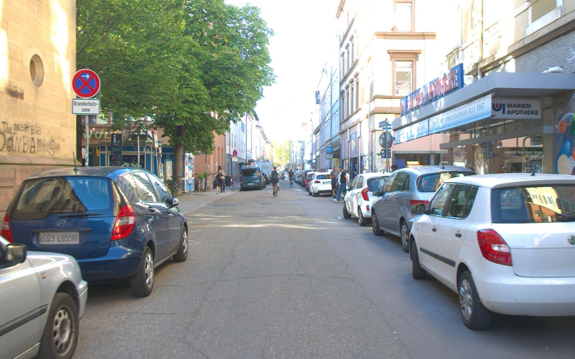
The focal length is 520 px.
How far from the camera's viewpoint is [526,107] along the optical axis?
11282mm

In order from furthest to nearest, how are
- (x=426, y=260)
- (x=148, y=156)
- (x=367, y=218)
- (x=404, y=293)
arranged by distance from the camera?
(x=148, y=156)
(x=367, y=218)
(x=426, y=260)
(x=404, y=293)

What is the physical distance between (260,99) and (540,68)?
2134cm

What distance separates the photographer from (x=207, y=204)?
25.6 meters

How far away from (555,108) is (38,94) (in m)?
12.2

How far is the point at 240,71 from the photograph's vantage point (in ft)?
91.5

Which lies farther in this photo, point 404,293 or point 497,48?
point 497,48

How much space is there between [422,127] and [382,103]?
1685 centimetres

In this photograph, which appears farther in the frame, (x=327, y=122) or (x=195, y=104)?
(x=327, y=122)

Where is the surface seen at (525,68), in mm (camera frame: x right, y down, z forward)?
(5769, -2569, 12522)

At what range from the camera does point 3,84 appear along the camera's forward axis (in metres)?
11.5

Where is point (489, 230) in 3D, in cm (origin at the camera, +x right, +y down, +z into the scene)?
(193, 46, 496)

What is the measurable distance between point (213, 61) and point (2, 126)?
1705cm

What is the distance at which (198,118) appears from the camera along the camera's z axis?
25922 mm

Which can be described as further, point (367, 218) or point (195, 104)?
point (195, 104)

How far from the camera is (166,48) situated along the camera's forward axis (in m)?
18.0

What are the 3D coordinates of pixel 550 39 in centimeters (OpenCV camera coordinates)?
(577, -293, 1133)

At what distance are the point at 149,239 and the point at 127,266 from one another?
15.8 inches

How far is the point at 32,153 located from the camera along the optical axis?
12.8 m

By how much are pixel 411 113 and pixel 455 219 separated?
1168cm

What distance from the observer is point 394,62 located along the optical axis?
32.5 metres

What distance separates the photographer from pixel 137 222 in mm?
6287

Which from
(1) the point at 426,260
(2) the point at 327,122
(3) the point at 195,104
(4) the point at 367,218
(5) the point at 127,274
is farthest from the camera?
(2) the point at 327,122
